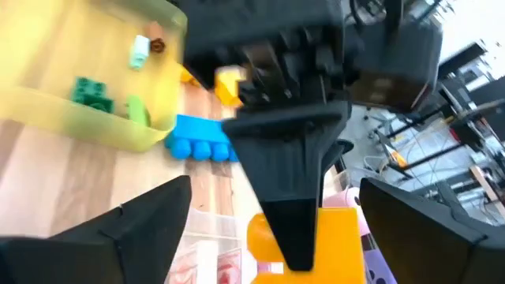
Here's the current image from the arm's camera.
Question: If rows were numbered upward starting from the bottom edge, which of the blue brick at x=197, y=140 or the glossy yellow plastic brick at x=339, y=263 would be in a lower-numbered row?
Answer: the glossy yellow plastic brick

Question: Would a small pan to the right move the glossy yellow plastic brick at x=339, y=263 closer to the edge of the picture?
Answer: no

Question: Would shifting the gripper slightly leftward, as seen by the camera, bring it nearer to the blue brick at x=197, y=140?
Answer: yes

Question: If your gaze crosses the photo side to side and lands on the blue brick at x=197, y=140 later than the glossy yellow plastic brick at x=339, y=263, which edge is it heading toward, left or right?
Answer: left

